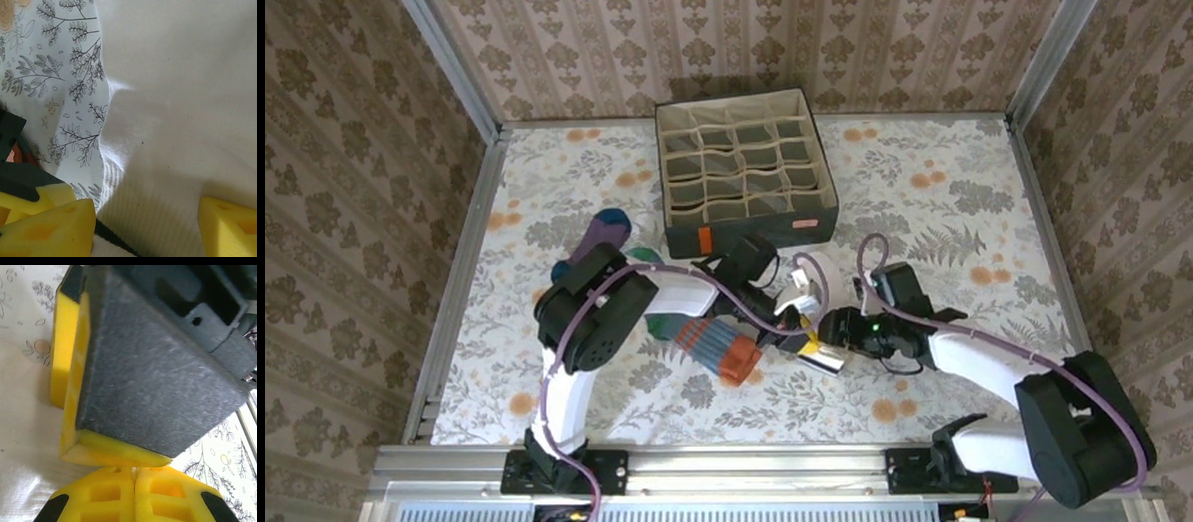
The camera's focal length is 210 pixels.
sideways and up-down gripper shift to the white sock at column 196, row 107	2.1 centimetres right, then 4.2 centimetres up
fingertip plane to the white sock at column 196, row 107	1.6 centimetres
